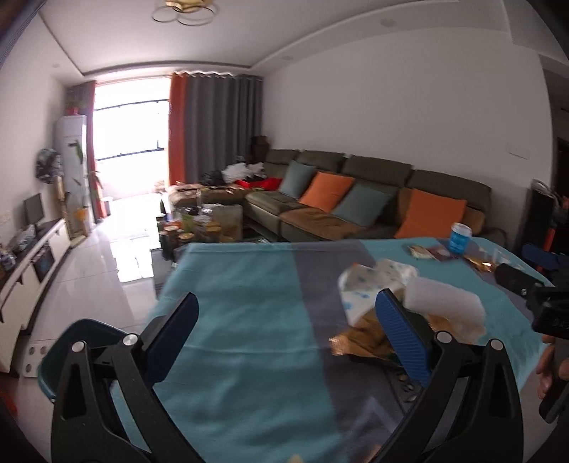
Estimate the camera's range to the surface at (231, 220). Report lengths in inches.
about 45.4 in
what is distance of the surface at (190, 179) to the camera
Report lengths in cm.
about 335.3 cm
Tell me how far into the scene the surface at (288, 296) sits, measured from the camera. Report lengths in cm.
about 31.1 cm
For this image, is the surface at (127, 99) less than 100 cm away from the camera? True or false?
false
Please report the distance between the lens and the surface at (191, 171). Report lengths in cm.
about 331.4 cm
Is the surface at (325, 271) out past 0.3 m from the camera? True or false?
true
